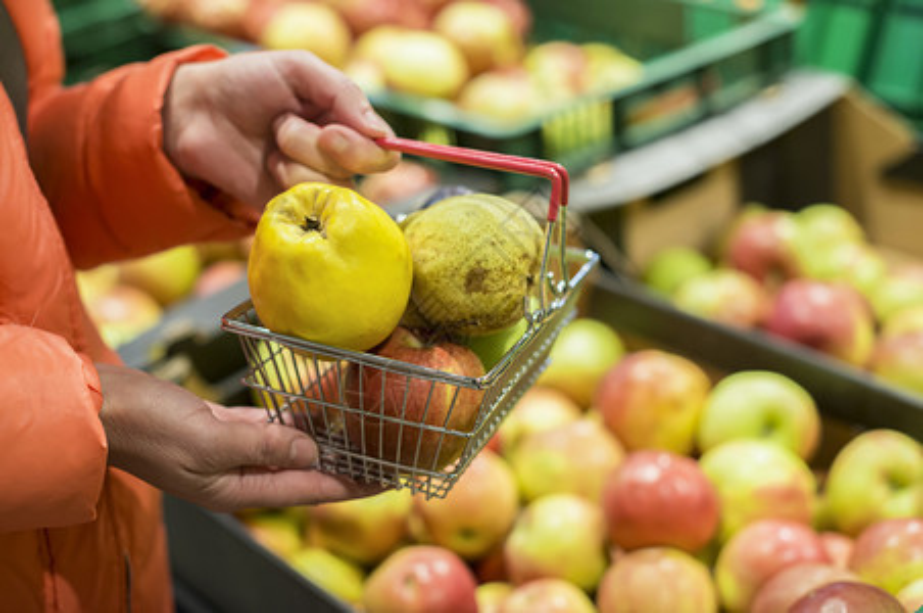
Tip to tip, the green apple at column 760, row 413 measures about 8.9 cm.
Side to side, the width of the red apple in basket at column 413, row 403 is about 7.8 cm.
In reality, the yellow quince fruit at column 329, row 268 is 8.6 cm wide.
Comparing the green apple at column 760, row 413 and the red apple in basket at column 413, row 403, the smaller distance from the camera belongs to the red apple in basket.
